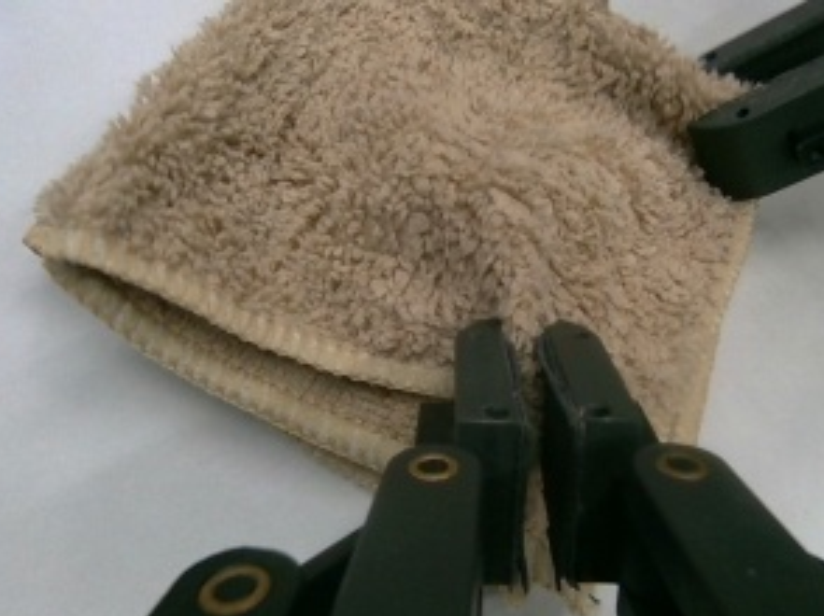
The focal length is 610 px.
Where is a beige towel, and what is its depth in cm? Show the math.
Location: (390, 169)
Edges: (29, 235), (746, 235)
Apparent size = 746 - 29 = 717 px
Actual size ≈ 13.1 cm
Depth = focal length × actual size / apparent size = 610 × 13.1 / 717 = 11.1 cm
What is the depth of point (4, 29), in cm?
13.9
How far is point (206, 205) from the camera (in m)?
0.098
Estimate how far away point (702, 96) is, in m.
0.129
